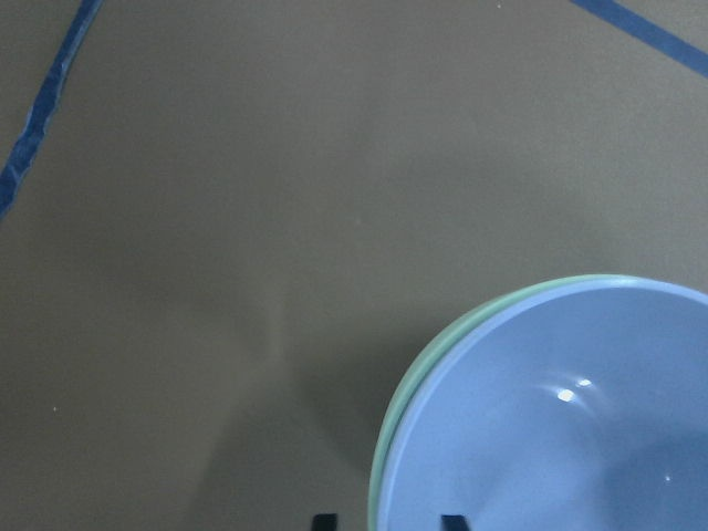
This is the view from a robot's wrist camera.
Operator: Need depth of the point at (311, 482) from the camera. Give it in inches.
Robot: The point at (311, 482) sits about 9.0 inches away.
Operator: Estimate how far from the lens the point at (360, 33) is. Give it in inches.
Robot: It's 8.8 inches away.
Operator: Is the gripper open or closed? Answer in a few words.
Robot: It looks open.
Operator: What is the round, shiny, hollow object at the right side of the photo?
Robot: It is a light blue bowl nested inside a pale green one.
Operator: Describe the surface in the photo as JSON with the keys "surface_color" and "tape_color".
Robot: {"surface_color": "greyish brown", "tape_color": "blue"}
